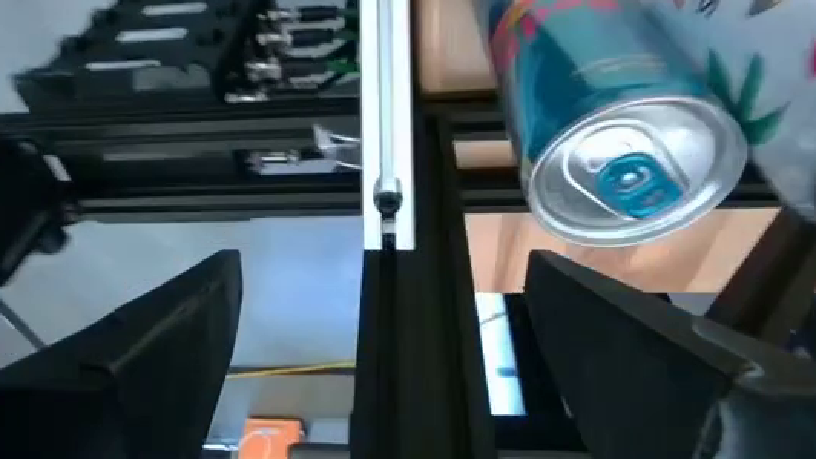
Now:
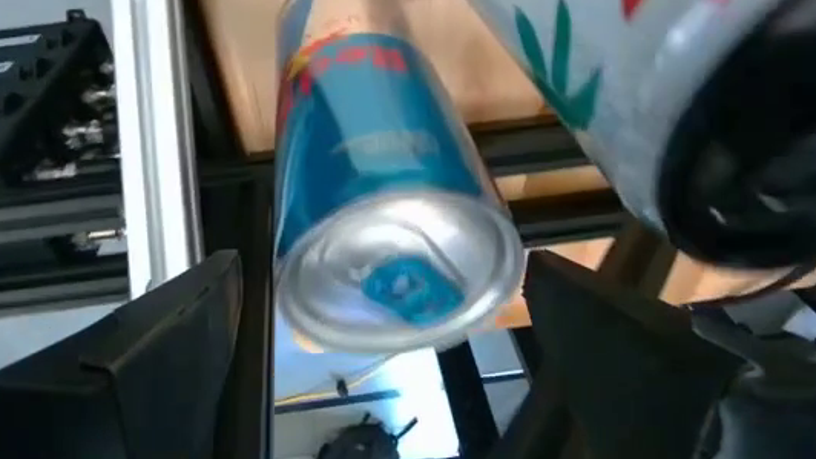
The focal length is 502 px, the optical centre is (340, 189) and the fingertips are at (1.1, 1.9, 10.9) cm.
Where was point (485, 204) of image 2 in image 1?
[717, 109]
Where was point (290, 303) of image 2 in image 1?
[534, 197]
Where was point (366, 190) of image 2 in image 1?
[610, 100]
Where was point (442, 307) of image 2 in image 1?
[661, 203]
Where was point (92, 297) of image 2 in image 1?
[258, 209]
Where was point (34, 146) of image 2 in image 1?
[227, 75]
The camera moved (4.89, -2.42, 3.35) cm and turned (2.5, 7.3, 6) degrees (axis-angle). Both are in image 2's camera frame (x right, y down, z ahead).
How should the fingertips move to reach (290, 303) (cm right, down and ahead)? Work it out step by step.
Match in image 1: (534, 197)
Lens distortion: small
Corrected for the turn = (534, 197) rotated by (-2.5, -7.3, -6) degrees = (465, 202)
Disparity in x = 465 - 290 = 175 px
Pixels from centre = 465 - 340 = 125 px
Depth = (focal length * move right - pixels from centre * move ahead) / disparity = (502 * 4.89 - 125 * 3.35) / 175 = (2454.78 - 418.75) / 175 = 2036.03 / 175 = 11.6 cm
Right of the camera = (x - centre x) * depth / focal length = (290 - 340) * 11.6 / 502 = -1.2 cm
Down from the camera = (y - centre y) * depth / focal length = (303 - 189) * 11.6 / 502 = 2.6 cm
From the fingertips = (right, down, depth) - fingertips = (-1.2, 2.6, 11.6) - (1.1, 1.9, 10.9) = (-2.3, 0.7, 0.7) cm
If I closed now, would that point be between the fingertips? maybe
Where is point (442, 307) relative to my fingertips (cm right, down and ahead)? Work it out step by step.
Match in image 1: (661, 203)
Lens distortion: small
Corrected for the turn = (661, 203) rotated by (-2.5, -7.3, -6) degrees = (578, 195)
Disparity in x = 578 - 442 = 136 px
Pixels from centre = 578 - 340 = 238 px
Depth = (focal length * move right - pixels from centre * move ahead) / disparity = (502 * 4.89 - 238 * 3.35) / 136 = (2454.78 - 797.3) / 136 = 1657.48 / 136 = 12.2 cm
Right of the camera = (x - centre x) * depth / focal length = (442 - 340) * 12.2 / 502 = 2.5 cm
Down from the camera = (y - centre y) * depth / focal length = (307 - 189) * 12.2 / 502 = 2.9 cm
From the fingertips = (right, down, depth) - fingertips = (2.5, 2.9, 12.2) - (1.1, 1.9, 10.9) = (1.4, 1.0, 1.3) cm
If I closed now, would that point be between the fingertips? maybe
